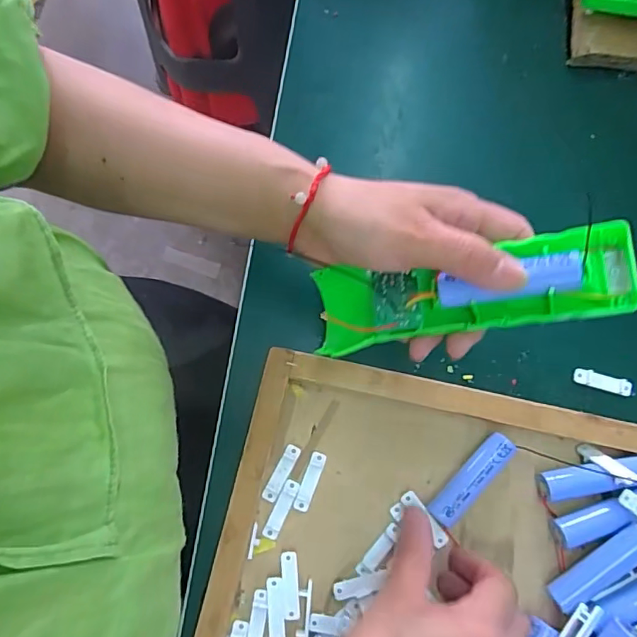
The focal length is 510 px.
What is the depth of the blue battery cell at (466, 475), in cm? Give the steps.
Edge pixels: (507, 437), (435, 521)
Physical size ≈ 6.9 cm
Apparent size = sqrt((507 - 435)^2 + (521 - 437)^2) = 111 px
Depth = focal length * physical size / apparent size = 510 * 6.9 / 111 = 31.7 cm
